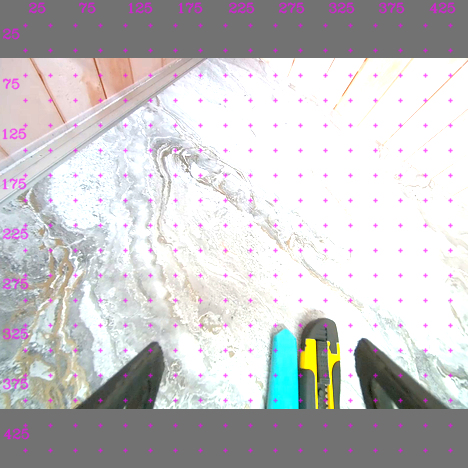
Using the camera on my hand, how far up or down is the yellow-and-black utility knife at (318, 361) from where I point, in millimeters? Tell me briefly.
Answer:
Moving 90 mm down aligns it.
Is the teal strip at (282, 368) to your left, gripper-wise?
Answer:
nope
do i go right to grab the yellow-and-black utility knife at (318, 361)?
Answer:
yep
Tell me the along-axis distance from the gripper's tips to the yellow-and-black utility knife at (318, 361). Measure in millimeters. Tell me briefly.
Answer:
The yellow-and-black utility knife at (318, 361): 54 mm.
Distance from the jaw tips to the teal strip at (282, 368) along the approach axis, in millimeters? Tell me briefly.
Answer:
48 mm from the fingertips.
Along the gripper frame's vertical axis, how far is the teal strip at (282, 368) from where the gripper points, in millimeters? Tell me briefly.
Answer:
89 mm down in the wrist view.
